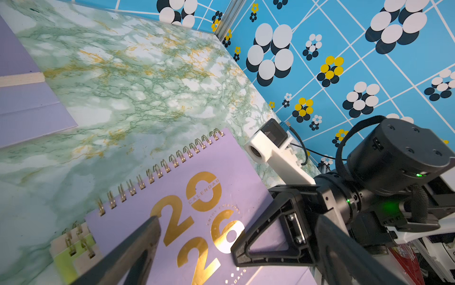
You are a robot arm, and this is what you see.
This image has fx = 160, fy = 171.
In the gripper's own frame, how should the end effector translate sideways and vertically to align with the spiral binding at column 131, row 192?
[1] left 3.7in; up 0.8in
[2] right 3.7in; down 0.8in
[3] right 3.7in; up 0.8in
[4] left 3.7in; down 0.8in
[4] left 3.7in; down 0.8in

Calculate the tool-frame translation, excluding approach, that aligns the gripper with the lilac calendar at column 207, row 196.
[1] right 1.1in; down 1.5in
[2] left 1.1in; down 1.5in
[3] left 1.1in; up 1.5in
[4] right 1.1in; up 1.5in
[2] left 1.1in; down 1.5in

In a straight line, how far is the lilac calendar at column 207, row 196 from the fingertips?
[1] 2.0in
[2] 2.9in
[2] 2.9in

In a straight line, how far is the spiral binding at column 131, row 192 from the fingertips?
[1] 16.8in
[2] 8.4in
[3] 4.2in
[3] 4.2in

